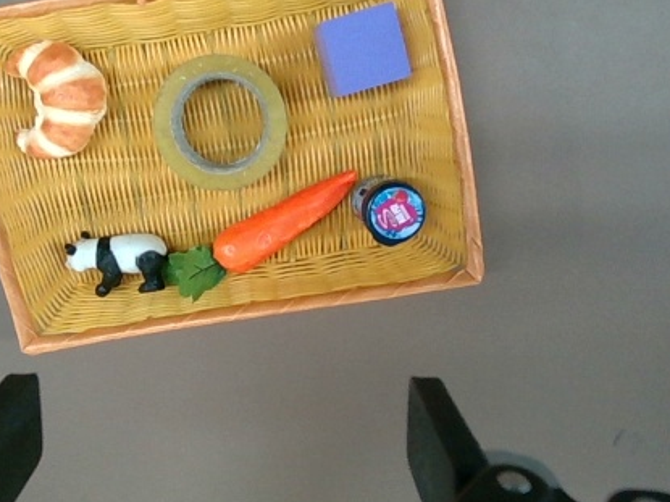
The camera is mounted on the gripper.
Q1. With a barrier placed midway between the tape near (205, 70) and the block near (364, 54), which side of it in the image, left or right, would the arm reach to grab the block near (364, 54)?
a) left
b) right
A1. b

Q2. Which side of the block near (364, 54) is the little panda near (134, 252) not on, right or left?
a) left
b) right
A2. b

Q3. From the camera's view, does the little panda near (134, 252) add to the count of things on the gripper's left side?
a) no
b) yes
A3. b

